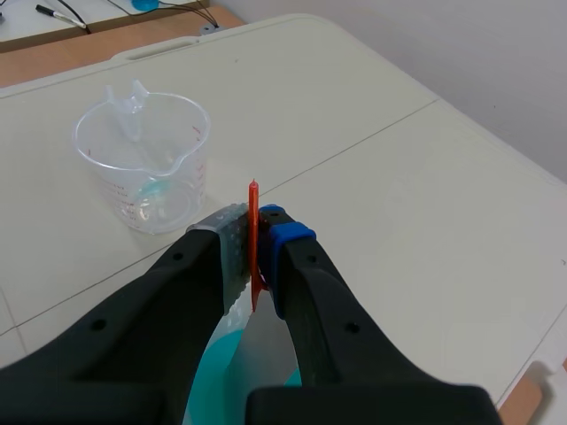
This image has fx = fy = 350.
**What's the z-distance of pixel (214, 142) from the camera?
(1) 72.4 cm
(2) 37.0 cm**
(2) 37.0 cm

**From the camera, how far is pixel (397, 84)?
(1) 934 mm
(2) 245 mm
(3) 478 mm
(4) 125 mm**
(3) 478 mm

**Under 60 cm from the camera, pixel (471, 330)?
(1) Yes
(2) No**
(1) Yes

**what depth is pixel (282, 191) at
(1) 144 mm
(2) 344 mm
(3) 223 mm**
(2) 344 mm

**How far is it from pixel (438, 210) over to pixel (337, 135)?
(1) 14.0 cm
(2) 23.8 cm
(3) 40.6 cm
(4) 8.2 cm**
(1) 14.0 cm

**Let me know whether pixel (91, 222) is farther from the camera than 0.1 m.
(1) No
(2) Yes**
(2) Yes

